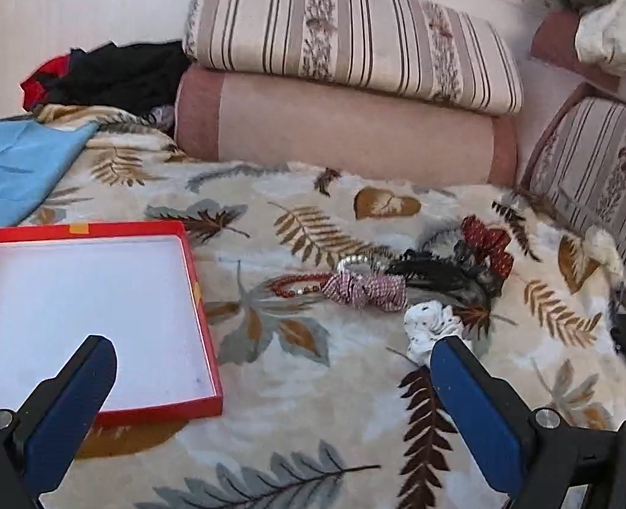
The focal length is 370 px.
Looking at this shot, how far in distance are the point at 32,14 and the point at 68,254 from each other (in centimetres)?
95.9

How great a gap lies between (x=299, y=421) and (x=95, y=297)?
0.241 m

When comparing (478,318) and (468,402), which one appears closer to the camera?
(468,402)

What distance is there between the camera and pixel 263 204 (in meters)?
0.575

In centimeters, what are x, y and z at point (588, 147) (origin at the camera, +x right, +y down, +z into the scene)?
(62.2, -22.1, 63.4)

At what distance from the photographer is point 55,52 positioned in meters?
0.790

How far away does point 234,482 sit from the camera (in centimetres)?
23.2

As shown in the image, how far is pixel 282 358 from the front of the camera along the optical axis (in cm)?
34.7

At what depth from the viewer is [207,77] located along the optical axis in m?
0.692

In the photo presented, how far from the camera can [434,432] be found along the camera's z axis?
296 millimetres

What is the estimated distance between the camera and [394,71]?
2.142 ft

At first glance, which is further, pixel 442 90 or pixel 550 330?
pixel 442 90

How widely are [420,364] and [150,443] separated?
0.267 m

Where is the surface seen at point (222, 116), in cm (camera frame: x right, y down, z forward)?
(-18.0, -27.8, 69.9)

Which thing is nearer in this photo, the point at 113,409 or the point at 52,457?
the point at 52,457

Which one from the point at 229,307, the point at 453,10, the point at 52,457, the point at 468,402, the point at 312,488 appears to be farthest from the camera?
the point at 453,10

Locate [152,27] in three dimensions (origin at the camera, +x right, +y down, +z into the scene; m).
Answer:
(-0.423, -0.614, 0.800)

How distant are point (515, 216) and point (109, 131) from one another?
86.3 centimetres

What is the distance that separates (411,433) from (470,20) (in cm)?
90.3

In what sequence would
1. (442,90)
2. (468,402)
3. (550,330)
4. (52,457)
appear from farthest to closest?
(442,90) > (550,330) > (468,402) > (52,457)

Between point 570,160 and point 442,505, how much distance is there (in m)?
0.779

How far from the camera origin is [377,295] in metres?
0.396

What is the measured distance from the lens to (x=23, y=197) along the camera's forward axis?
44.3 cm
